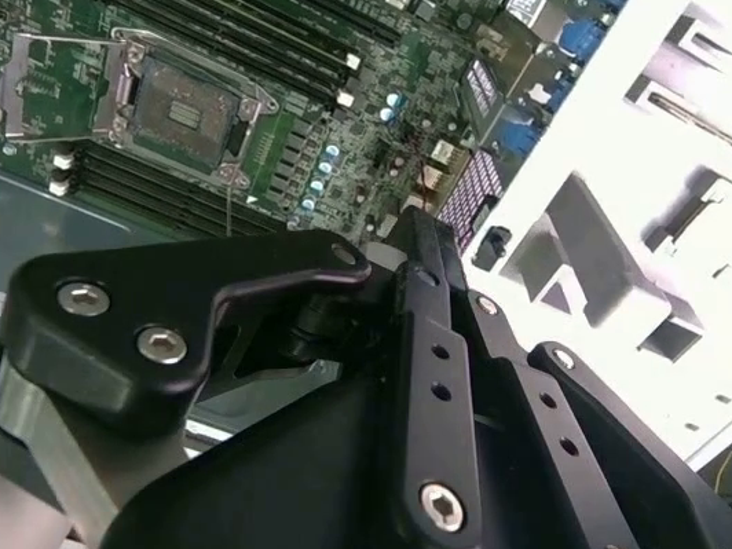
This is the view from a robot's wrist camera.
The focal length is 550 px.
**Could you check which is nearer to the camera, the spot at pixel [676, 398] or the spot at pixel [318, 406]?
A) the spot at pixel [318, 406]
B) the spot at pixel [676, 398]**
A

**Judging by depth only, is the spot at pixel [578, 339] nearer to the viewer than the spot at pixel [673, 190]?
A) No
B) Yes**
A

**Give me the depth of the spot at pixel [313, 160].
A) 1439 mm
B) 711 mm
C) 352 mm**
C

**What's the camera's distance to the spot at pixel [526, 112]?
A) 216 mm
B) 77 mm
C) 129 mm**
A

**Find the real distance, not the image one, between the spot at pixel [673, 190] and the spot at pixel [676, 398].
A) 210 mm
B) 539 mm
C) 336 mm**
A

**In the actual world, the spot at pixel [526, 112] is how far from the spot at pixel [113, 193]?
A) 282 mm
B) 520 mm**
A

